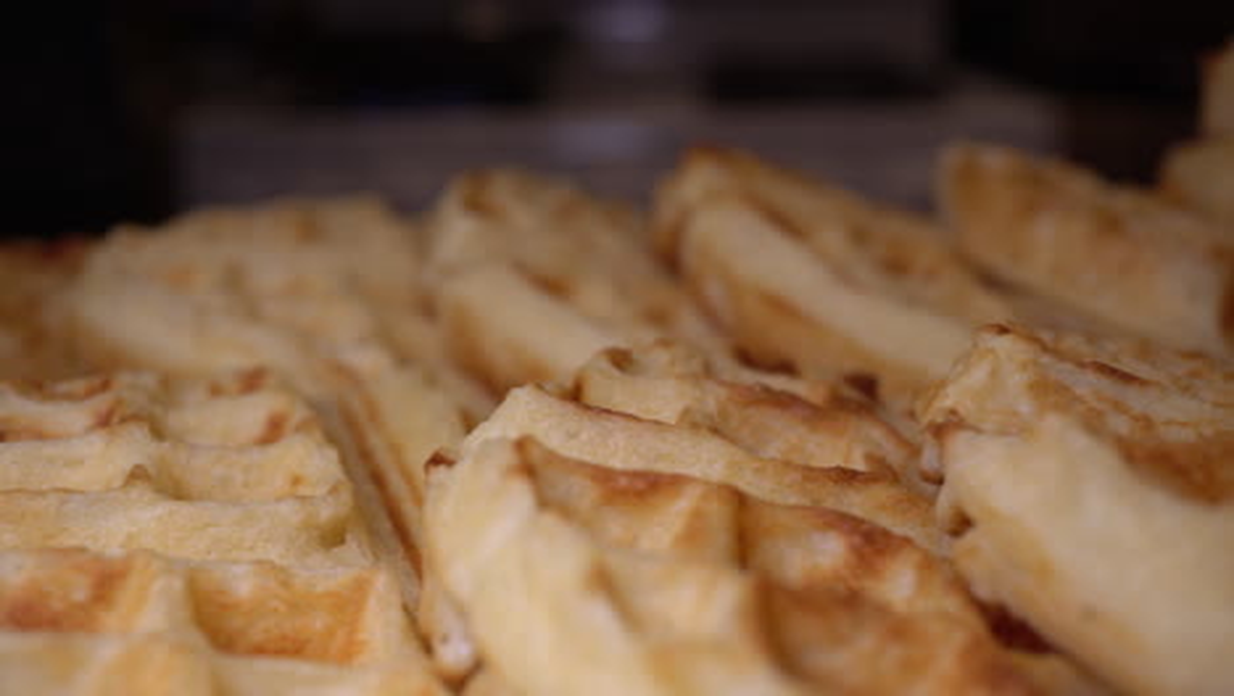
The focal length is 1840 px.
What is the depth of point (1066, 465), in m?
0.297
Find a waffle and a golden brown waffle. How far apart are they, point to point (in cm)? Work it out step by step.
Waffle: at (818, 272), depth ≈ 42.5 cm
Golden brown waffle: at (296, 330), depth ≈ 43.9 cm
Offset across the image ≈ 12.4 cm
Depth offset = 43.9 − 42.5 = 1.4 cm
Distance = √(offset across the image² + depth offset²) = √(12.4² + 1.4²) = 12.5 cm
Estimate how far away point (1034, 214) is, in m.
0.449
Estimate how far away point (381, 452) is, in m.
0.374
